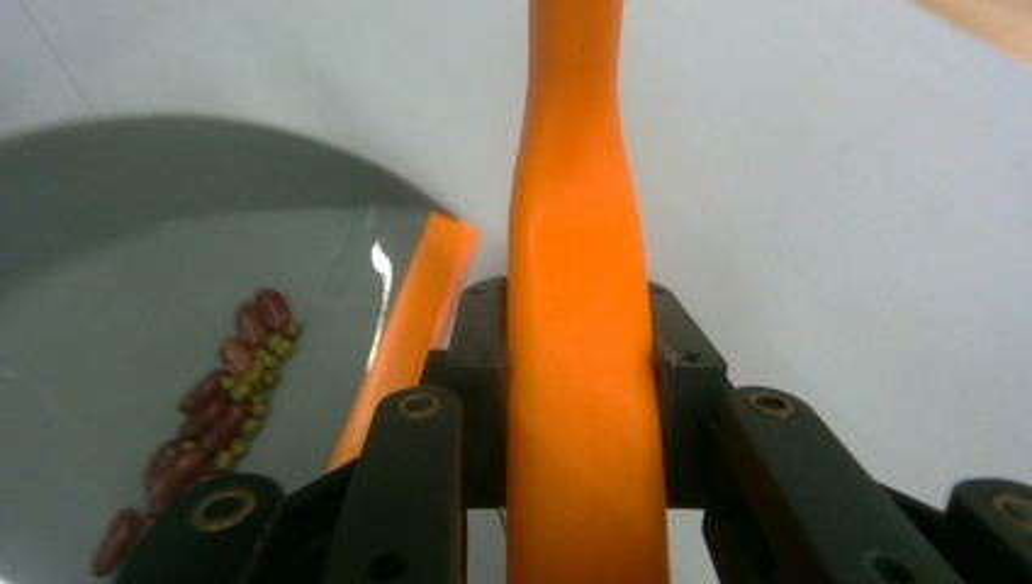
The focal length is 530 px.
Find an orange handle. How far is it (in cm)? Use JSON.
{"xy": [585, 504], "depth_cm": 7.2}
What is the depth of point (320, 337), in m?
0.16
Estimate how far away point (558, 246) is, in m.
0.09
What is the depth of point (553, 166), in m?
0.10
